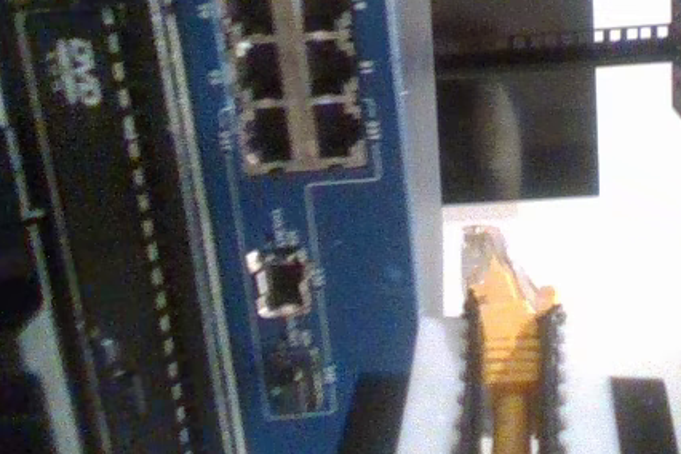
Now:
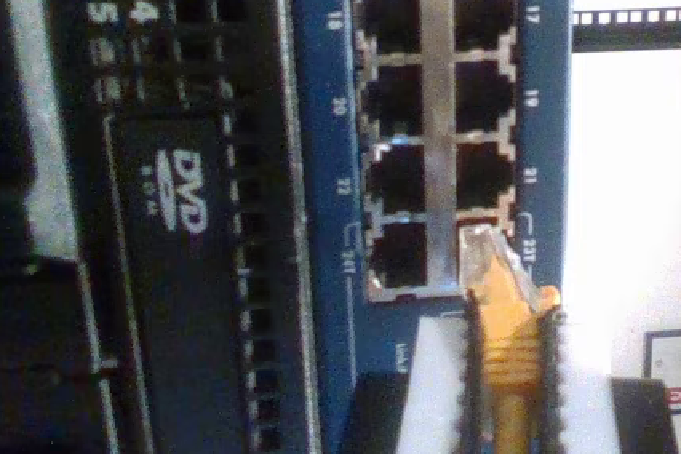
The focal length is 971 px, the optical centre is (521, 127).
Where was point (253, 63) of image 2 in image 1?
out of view
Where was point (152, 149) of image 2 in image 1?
[53, 39]
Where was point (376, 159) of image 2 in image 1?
[240, 54]
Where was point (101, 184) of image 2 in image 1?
[18, 68]
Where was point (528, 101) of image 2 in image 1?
[358, 5]
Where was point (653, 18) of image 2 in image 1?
[658, 32]
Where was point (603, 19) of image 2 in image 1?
[610, 36]
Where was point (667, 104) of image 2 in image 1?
out of view
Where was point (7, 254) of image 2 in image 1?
out of view
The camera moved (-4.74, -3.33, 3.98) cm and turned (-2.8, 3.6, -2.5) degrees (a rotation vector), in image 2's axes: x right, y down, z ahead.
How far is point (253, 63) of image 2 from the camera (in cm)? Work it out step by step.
In image 1: out of view, so can't triangulate
Depth ≈ 14.2 cm
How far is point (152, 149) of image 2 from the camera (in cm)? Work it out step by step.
In image 1: (53, 39)
Lens distortion: small
Corrected for the turn = (53, 39) rotated by (2.8, -3.6, 2.5) degrees = (-22, -35)
Shift in y = -35 − 149 = -184 px
Pixels from centre = -35 − 127 = -162 px
Depth = (focal length × move down − pixels from centre × move ahead) / shift = (971 × (-3.33) − (-162) × 3.98) / (-184) = (-3233.43 − (-644.76)) / (-184) = -2588.67 / (-184) = 14.1 cm
